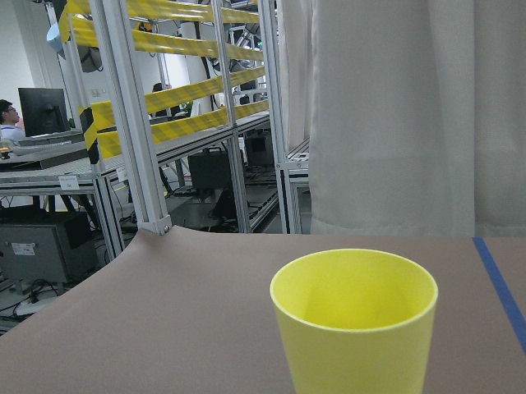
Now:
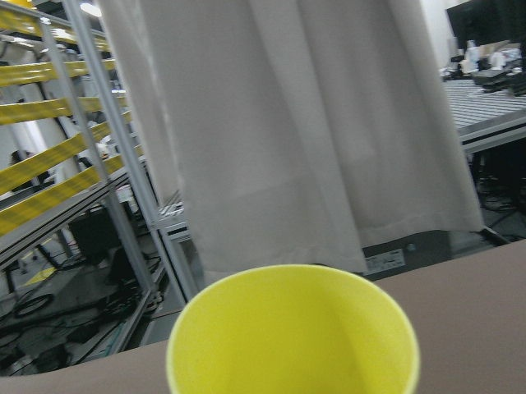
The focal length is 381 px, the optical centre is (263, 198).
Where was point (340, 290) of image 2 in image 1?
moved
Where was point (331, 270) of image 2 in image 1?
moved
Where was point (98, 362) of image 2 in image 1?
[246, 236]
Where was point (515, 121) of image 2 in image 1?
out of view
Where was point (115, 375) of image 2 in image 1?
[262, 246]
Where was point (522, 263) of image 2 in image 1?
out of view
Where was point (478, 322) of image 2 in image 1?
out of view
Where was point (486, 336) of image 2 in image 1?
out of view
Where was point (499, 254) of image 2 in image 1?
out of view
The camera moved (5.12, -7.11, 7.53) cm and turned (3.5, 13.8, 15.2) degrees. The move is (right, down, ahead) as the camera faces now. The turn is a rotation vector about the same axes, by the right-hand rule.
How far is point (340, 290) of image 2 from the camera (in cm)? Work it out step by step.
Match in image 1: it moved, so can't triangulate
Depth: about 14.1 cm
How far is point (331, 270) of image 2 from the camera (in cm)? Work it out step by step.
Match in image 1: it moved, so can't triangulate
Depth: about 14.3 cm
